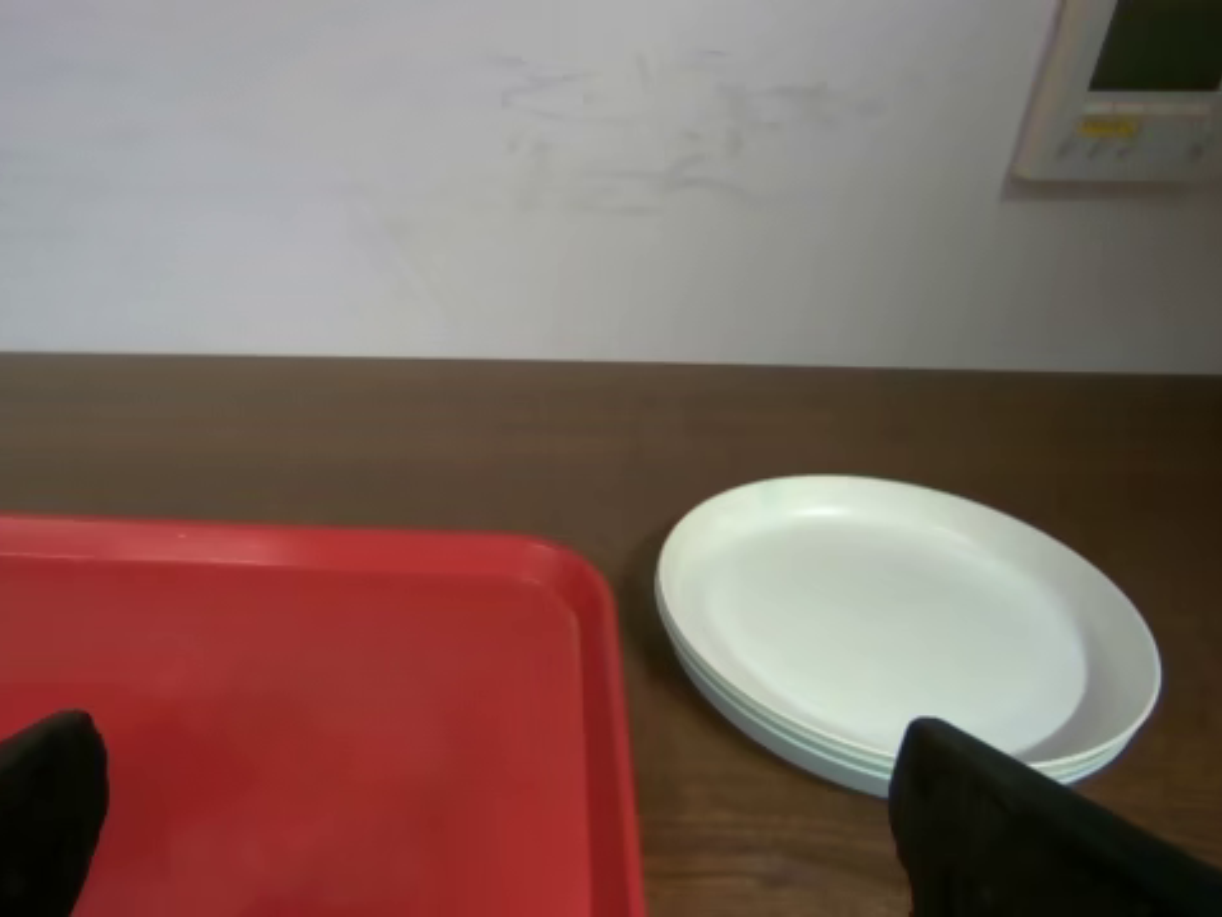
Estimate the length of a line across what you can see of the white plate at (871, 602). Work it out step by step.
Actual span ≈ 18.9 cm
Edges: (663, 604), (1148, 637)
Apparent span = sqrt((1148 - 663)^2 + (637 - 604)^2) = 486 px
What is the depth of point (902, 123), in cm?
54.3
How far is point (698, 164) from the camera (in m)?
0.559
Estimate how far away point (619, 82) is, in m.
0.534
